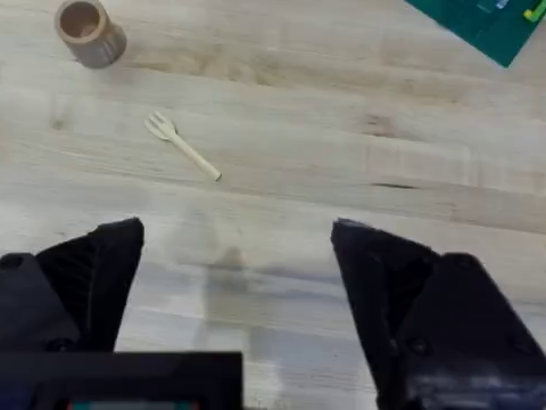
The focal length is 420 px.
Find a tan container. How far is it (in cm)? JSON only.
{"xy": [96, 40], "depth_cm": 45.8}
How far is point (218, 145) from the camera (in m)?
0.495
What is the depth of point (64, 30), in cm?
46.0
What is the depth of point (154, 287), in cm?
46.9
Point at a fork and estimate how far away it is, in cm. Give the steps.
Pixel: (158, 124)
Opposite edges: (149, 117), (218, 170)
Apparent size = sqrt((218 - 149)^2 + (170 - 117)^2) = 87 px
True size ≈ 10.4 cm
Depth = focal length * true size / apparent size = 420 * 10.4 / 87 = 50.2 cm
